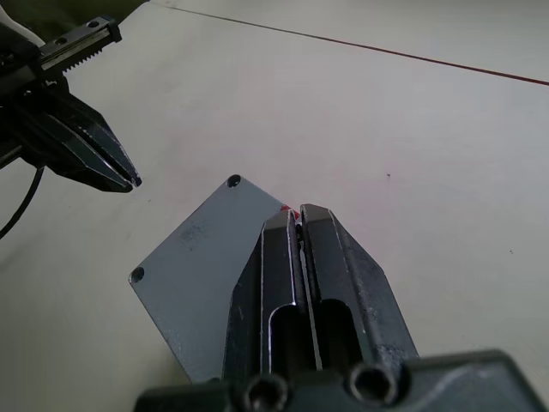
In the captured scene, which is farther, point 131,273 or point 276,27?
point 276,27

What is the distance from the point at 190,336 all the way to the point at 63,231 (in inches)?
7.83

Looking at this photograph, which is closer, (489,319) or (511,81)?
(489,319)

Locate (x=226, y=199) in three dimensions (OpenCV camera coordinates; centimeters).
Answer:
(-2.1, -0.2, 14.6)

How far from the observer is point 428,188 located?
17.4 centimetres

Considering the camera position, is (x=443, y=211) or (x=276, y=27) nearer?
(x=443, y=211)

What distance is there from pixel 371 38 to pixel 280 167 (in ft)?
0.489

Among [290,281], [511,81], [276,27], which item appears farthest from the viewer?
[276,27]

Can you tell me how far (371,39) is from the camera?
275mm

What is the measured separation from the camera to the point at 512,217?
0.498 ft

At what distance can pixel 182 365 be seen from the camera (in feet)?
0.342

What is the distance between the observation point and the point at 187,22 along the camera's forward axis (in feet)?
1.423

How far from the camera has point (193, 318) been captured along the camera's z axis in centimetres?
11.4

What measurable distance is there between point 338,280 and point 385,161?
0.143m

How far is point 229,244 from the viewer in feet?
0.427

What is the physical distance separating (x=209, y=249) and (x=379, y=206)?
3.68 inches

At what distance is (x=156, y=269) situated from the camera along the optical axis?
0.131 metres

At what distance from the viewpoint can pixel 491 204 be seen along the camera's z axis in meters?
0.159

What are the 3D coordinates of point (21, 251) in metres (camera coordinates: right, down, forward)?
(-0.195, 0.036, 0.257)

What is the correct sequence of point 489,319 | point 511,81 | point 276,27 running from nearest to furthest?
point 489,319, point 511,81, point 276,27

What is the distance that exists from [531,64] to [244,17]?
29.0 centimetres

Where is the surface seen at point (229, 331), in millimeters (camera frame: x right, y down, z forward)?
(-9, 25, 65)
